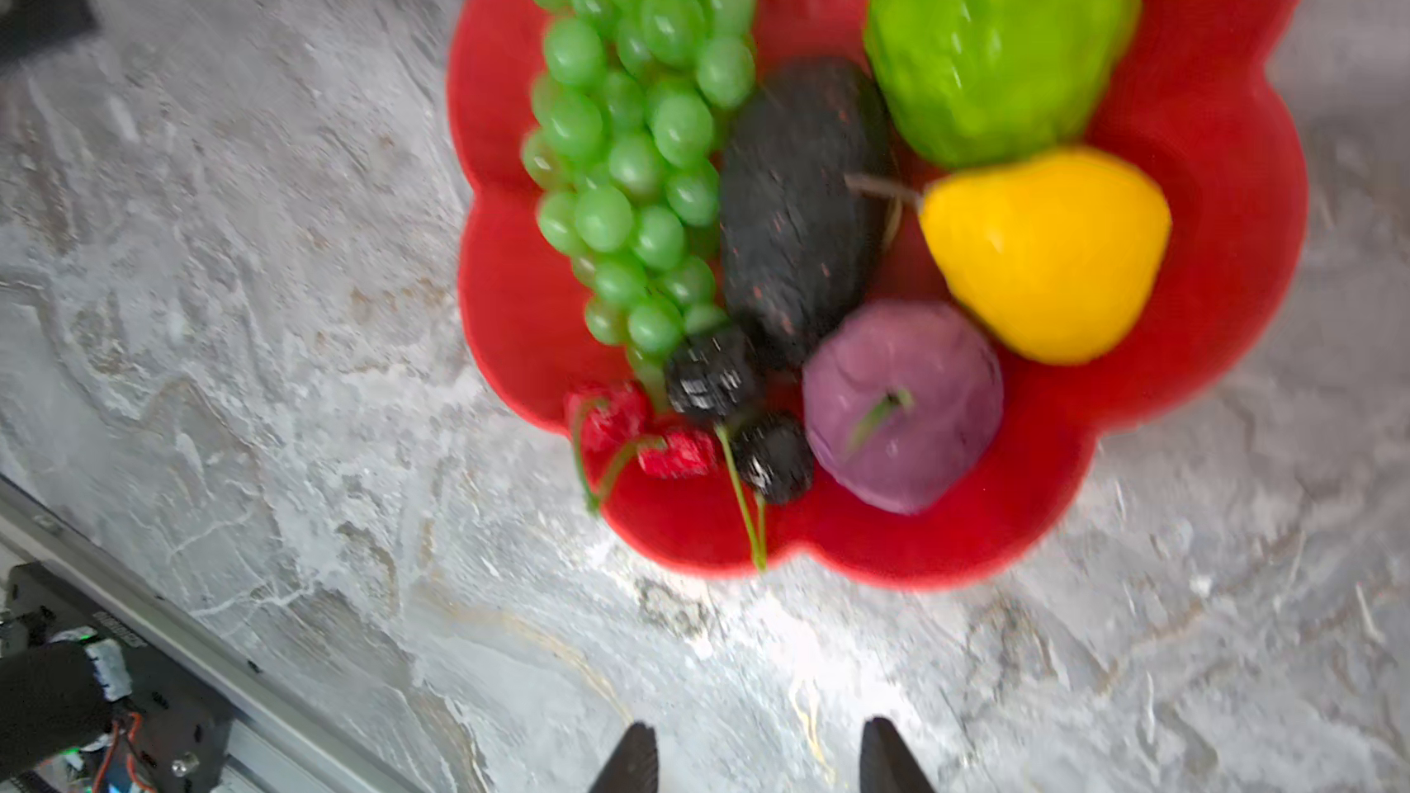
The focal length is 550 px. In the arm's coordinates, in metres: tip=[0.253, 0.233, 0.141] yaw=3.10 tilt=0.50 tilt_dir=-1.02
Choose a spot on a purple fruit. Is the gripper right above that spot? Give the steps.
Purple fruit: pixel (905, 374)
Where the gripper would land: (845, 553)
Error right in the picture: about 0.023 m
Error up in the picture: about 0.062 m
Picture right, in the arm's axes = (cos(yaw), sin(yaw)) = (cos(3.10), sin(3.10)) = (-0.999, 0.042)
Picture up, in the arm's axes = (-sin(yaw), cos(yaw)) = (-0.042, -0.999)
Move = error right * picture right + error up * picture up = 0.023 * (-0.999, 0.042) + 0.062 * (-0.042, -0.999) = (-0.026, -0.061) m
Goal = tip + move = (0.253, 0.233) + (-0.026, -0.061) = (0.227, 0.172) m
Length of the move = sqrt((-0.026)^2 + (-0.061)^2) = 0.066 m
Lined up (within 0.02 m)? 0.066 >= 0.02, so no
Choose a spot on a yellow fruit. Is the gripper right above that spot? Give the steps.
Yellow fruit: pixel (1048, 233)
Where the gripper would land: (845, 553)
Error right in the picture: about 0.058 m
Error up in the picture: about 0.094 m
Picture right, in the arm's axes = (cos(yaw), sin(yaw)) = (cos(3.10), sin(3.10)) = (-0.999, 0.042)
Picture up, in the arm's axes = (-sin(yaw), cos(yaw)) = (-0.042, -0.999)
Move = error right * picture right + error up * picture up = 0.058 * (-0.999, 0.042) + 0.094 * (-0.042, -0.999) = (-0.062, -0.091) m
Goal = tip + move = (0.253, 0.233) + (-0.062, -0.091) = (0.191, 0.142) m
Length of the move = sqrt((-0.062)^2 + (-0.091)^2) = 0.110 m
Lined up (within 0.02 m)? 0.110 >= 0.02, so no
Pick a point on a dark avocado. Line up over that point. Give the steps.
Dark avocado: pixel (811, 133)
Where the gripper would land: (845, 553)
Error right in the picture: about -0.002 m
Error up in the picture: about 0.126 m
Picture right, in the arm's axes = (cos(yaw), sin(yaw)) = (cos(3.10), sin(3.10)) = (-0.999, 0.042)
Picture up, in the arm's axes = (-sin(yaw), cos(yaw)) = (-0.042, -0.999)
Move = error right * picture right + error up * picture up = -0.002 * (-0.999, 0.042) + 0.126 * (-0.042, -0.999) = (-0.003, -0.126) m
Goal = tip + move = (0.253, 0.233) + (-0.003, -0.126) = (0.250, 0.107) m
Length of the move = sqrt((-0.003)^2 + (-0.126)^2) = 0.126 m
Already lined up (within 0.02 m)? 0.126 >= 0.02, so no
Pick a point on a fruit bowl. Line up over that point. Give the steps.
Fruit bowl: pixel (1191, 116)
Where the gripper would land: (845, 553)
Error right in the picture: about 0.095 m
Error up in the picture: about 0.125 m
Picture right, in the arm's axes = (cos(yaw), sin(yaw)) = (cos(3.10), sin(3.10)) = (-0.999, 0.042)
Picture up, in the arm's axes = (-sin(yaw), cos(yaw)) = (-0.042, -0.999)
Move = error right * picture right + error up * picture up = 0.095 * (-0.999, 0.042) + 0.125 * (-0.042, -0.999) = (-0.100, -0.121) m
Goal = tip + move = (0.253, 0.233) + (-0.100, -0.121) = (0.153, 0.112) m
Length of the move = sqrt((-0.100)^2 + (-0.121)^2) = 0.157 m
Already lined up (within 0.02 m)? 0.157 >= 0.02, so no
